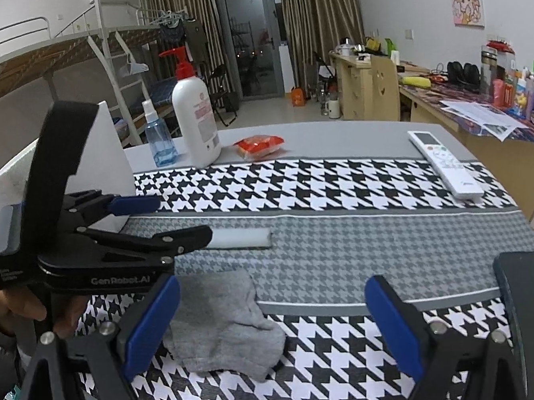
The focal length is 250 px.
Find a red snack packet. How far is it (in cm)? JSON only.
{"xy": [252, 149], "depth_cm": 36.3}
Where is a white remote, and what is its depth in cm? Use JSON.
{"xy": [465, 188], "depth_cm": 22.6}
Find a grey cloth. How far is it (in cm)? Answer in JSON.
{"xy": [219, 328], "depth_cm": 15.7}
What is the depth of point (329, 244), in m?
0.22
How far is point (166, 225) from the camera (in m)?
0.28
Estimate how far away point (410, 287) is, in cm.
17.1
